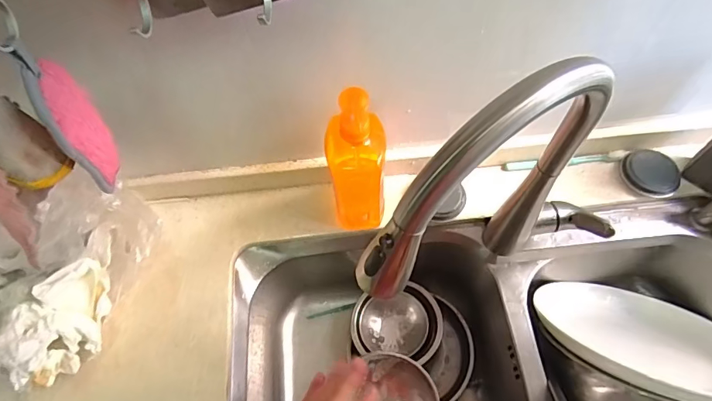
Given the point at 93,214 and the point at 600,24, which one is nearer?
the point at 93,214

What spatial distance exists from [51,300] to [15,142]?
333 mm

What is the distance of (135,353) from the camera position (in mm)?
591

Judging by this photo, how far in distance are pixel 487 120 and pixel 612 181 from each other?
49.6 cm

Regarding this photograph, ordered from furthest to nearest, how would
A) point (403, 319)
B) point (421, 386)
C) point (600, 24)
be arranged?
point (403, 319) > point (600, 24) > point (421, 386)

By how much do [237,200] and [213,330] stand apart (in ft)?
0.671

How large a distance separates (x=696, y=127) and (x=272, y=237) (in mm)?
674

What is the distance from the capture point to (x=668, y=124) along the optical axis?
2.225ft

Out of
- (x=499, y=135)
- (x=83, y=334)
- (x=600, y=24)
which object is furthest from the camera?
(x=600, y=24)

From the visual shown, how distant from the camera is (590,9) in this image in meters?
0.667

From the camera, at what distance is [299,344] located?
785mm

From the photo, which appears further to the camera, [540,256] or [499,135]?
[540,256]

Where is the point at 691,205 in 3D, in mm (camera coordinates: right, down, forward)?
(514, 8, 680)

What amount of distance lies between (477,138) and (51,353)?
1.822ft

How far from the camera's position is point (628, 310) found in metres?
0.763

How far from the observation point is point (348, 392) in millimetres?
449

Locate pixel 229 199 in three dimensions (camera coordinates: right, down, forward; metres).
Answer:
(-0.201, -0.002, 0.703)

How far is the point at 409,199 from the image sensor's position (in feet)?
1.077

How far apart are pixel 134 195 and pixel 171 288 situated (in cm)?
14.3

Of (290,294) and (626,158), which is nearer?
(626,158)

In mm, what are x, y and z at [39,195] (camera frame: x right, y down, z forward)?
(-300, -5, 421)

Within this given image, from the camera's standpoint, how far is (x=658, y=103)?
25.26 inches

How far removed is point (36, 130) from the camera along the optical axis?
33.9 centimetres
